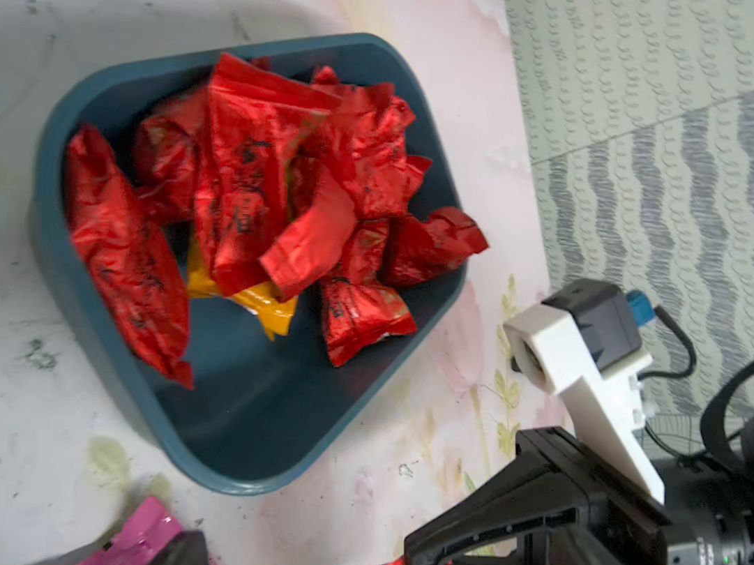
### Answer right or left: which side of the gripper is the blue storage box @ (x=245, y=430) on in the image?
left

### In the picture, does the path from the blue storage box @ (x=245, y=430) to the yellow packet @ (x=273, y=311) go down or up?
up

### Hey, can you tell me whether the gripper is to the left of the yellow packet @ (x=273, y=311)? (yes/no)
no

